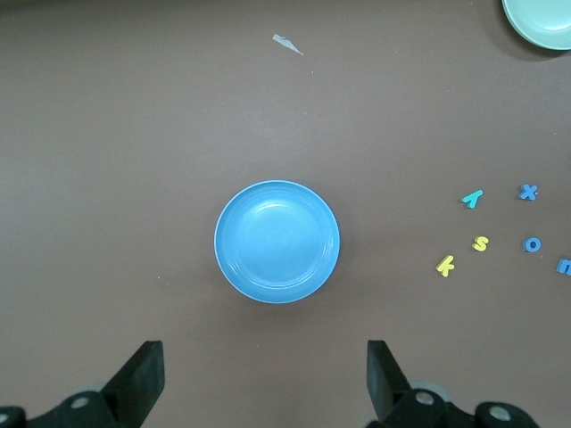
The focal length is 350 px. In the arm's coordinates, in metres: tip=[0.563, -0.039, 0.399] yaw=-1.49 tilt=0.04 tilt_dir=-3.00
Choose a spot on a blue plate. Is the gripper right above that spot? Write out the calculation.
Blue plate: pixel (277, 242)
Where the gripper would land: (281, 224)
Gap right in the image ≈ -0.007 m
Gap up in the image ≈ -0.028 m
Image right, in the arm's axes = (cos(yaw), sin(yaw)) = (cos(-1.49), sin(-1.49)) = (0.081, -0.997)
Image up, in the arm's axes = (-sin(yaw), cos(yaw)) = (0.997, 0.081)
Move = gap right × image right + gap up × image up = -0.007 × (0.081, -0.997) + (-0.028) × (0.997, 0.081) = (-0.028, 0.005) m
Goal = tip + move = (0.563, -0.039) + (-0.028, 0.005) = (0.535, -0.034) m
Length of the move = √((-0.028)² + 0.005²) = 0.028 m
Lined up (within 0.02 m)? 0.028 ≥ 0.02, so no
